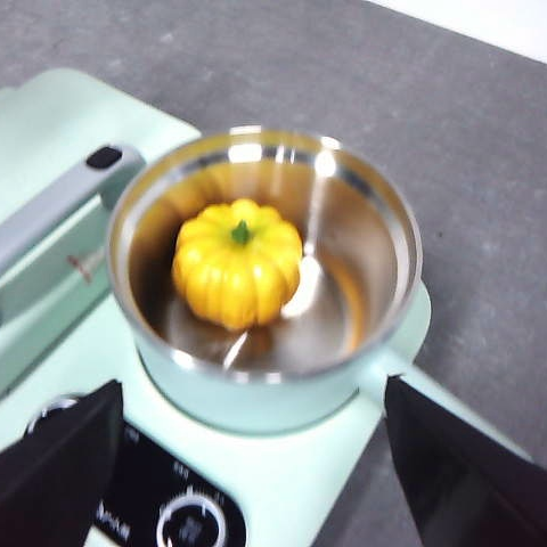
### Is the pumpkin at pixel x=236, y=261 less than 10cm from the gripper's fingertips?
no

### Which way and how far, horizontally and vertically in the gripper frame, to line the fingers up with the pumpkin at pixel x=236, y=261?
left: 0.9cm, down: 2.7cm

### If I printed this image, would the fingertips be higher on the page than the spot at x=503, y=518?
yes

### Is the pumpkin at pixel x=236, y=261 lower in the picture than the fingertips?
no

